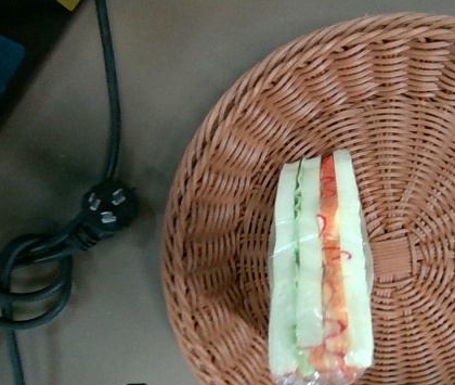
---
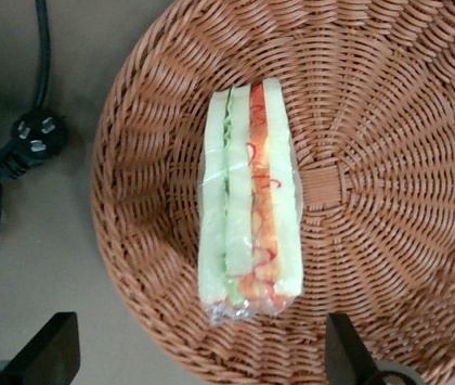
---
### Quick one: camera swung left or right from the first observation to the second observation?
right

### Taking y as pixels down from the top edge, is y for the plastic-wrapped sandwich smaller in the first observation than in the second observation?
no

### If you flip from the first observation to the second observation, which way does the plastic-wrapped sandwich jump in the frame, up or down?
up

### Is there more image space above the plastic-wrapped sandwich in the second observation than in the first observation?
no

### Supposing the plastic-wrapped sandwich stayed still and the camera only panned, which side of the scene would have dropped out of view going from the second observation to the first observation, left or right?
right

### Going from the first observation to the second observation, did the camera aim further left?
no

